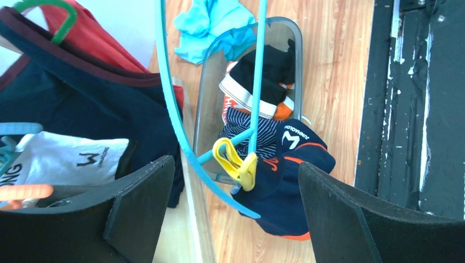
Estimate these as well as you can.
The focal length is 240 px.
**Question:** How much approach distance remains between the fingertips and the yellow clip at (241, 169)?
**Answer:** 0.014 m

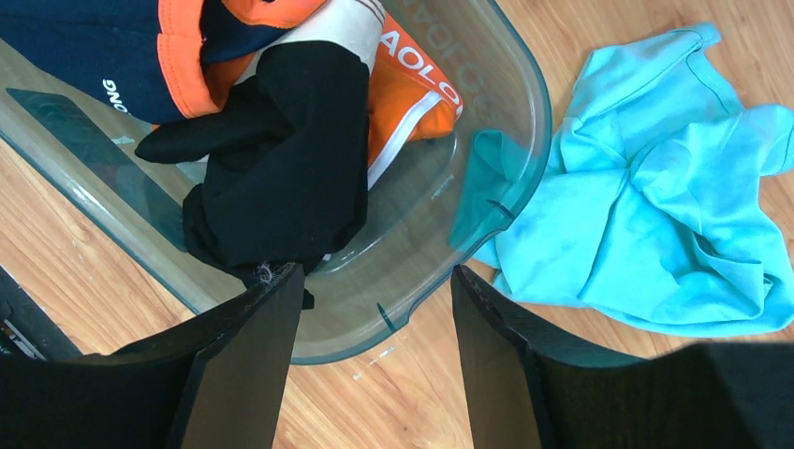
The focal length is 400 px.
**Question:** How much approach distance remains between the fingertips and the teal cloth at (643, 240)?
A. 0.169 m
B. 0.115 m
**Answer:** B

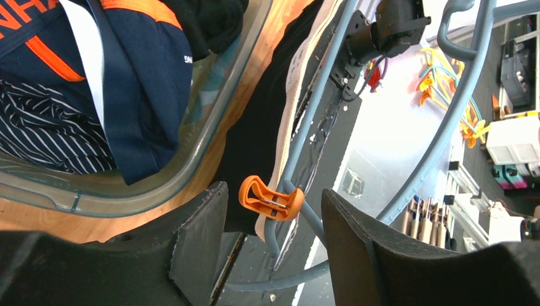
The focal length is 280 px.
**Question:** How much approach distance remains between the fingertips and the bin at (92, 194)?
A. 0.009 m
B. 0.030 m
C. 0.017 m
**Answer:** B

